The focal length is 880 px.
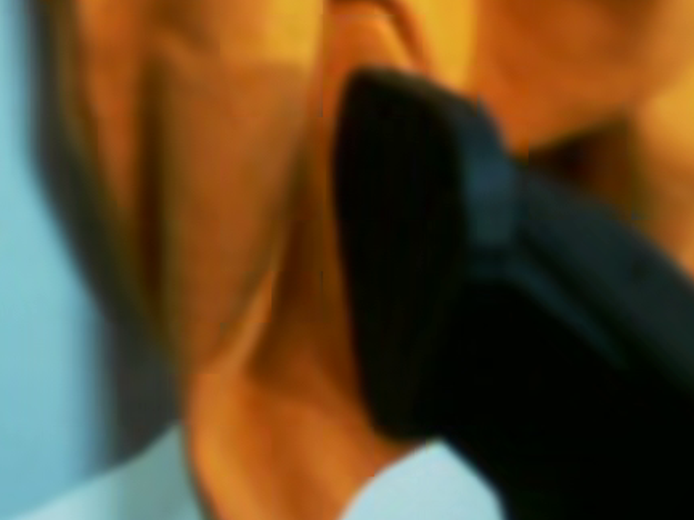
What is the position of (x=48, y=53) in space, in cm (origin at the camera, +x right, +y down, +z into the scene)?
(-4.4, -3.1, 12.5)

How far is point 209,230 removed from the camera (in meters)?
0.116

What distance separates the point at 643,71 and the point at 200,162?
73 millimetres

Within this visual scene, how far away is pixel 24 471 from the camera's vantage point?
0.486 feet

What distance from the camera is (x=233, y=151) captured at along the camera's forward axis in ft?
0.386

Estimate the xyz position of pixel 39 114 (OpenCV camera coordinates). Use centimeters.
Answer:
(-4.7, -2.2, 12.7)

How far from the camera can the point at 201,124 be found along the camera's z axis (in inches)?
4.65

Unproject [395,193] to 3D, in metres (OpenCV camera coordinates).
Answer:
(0.004, -0.007, 0.093)

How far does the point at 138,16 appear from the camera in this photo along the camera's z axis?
0.385 ft

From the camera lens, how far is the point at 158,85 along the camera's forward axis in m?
0.119

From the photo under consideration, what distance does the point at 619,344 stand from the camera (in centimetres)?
7.2

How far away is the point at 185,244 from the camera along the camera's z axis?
0.116 meters

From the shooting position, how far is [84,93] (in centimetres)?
12.0
